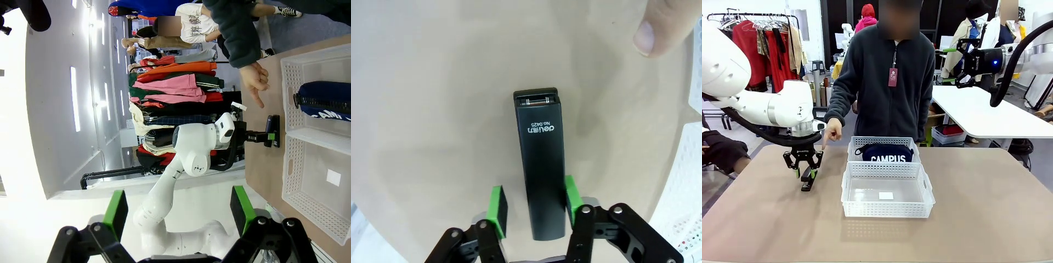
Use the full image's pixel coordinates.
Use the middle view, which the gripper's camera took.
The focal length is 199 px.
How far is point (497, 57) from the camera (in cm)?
13.4
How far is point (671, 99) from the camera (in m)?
0.152
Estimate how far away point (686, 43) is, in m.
0.126
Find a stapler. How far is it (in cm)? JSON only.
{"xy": [539, 170], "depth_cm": 12.7}
